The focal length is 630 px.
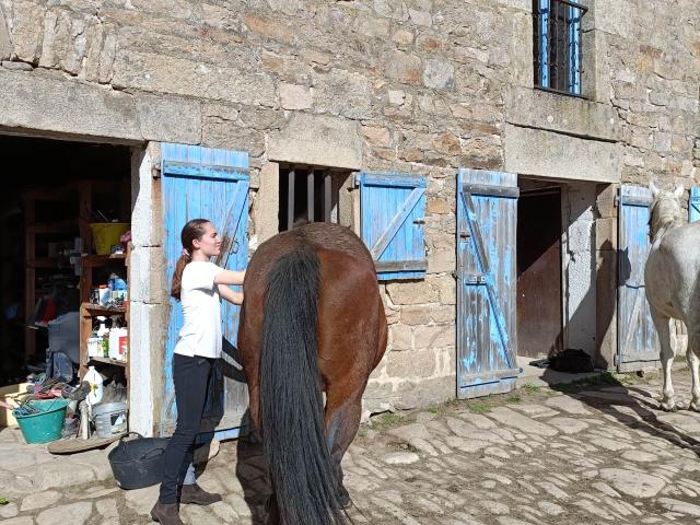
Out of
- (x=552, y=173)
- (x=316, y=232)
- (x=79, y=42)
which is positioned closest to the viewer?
(x=316, y=232)

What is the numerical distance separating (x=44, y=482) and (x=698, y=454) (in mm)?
4646

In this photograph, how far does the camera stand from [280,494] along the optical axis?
2.53 meters

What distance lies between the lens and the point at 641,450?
4.87 meters

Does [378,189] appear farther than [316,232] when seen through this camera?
Yes

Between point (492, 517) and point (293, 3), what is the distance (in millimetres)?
4057

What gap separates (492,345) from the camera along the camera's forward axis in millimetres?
6266

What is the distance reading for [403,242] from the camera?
5.64 m

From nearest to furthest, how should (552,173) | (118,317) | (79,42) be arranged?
(79,42)
(118,317)
(552,173)

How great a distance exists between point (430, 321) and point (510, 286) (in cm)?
107

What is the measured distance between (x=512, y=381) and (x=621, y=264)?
85.1 inches

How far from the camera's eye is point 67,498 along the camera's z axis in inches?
149

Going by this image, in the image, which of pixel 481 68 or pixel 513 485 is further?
pixel 481 68

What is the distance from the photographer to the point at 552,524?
3.56m

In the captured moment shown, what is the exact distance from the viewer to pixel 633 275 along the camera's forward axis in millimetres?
7469

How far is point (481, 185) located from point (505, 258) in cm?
80

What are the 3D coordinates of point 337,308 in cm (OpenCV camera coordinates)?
(-6, 21, 288)

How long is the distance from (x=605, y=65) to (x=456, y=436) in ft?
15.9

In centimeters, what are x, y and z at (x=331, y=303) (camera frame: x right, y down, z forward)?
(-8, 19, 288)

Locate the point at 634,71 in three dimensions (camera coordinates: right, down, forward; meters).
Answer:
(3.48, -2.33, 7.64)

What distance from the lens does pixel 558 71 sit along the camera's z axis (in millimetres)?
7605

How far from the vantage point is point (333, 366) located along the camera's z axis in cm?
288

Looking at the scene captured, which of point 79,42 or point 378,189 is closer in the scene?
point 79,42
